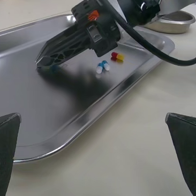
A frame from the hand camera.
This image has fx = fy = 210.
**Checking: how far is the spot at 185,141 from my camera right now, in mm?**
About 90mm from the camera.

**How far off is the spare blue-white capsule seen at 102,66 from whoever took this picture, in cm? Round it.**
The spare blue-white capsule seen at 102,66 sits about 28cm away.

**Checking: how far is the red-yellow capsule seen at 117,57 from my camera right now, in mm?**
About 310mm from the camera.

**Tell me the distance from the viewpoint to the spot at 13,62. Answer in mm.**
It's about 277mm away.

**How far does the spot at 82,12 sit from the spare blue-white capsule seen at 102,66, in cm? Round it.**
It comes to 7cm.

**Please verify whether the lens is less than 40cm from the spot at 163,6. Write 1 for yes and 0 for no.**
1

